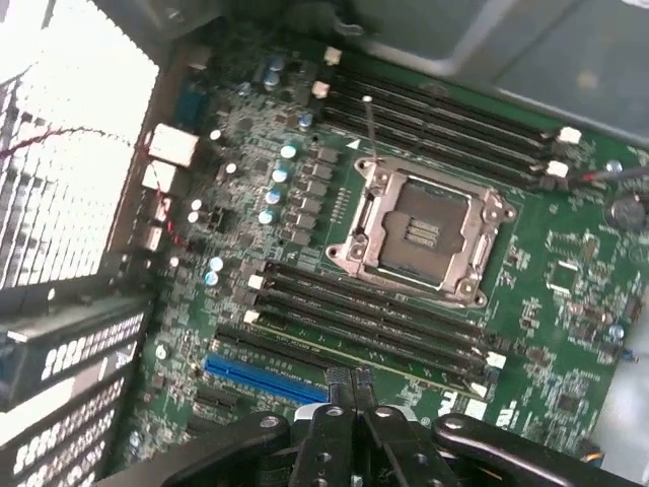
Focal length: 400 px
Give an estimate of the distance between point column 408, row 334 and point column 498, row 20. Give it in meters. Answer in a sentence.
From point column 408, row 334 to point column 498, row 20 it is 0.171 metres.
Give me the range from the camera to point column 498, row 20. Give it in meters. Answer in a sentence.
From the look of it, point column 498, row 20 is 0.176 metres from the camera.
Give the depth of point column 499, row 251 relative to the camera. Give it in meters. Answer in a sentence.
The distance from the camera to point column 499, row 251 is 0.245 metres.
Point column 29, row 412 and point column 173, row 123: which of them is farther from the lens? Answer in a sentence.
Comparing how far point column 29, row 412 and point column 173, row 123 are from the camera, the farther is point column 173, row 123.
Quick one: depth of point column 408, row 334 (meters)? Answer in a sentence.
Looking through the camera, point column 408, row 334 is about 0.246 metres away.
